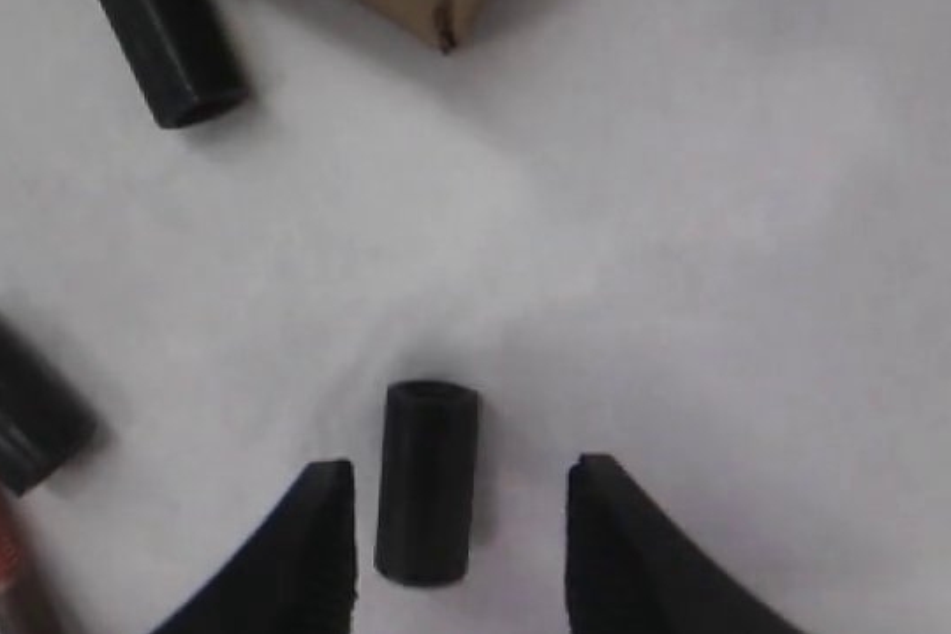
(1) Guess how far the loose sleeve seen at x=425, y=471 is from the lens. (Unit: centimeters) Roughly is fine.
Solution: 16 centimeters.
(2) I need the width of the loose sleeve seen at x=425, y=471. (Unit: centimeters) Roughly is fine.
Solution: 2 centimeters.
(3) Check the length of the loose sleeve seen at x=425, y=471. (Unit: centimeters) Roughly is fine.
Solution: 4 centimeters.
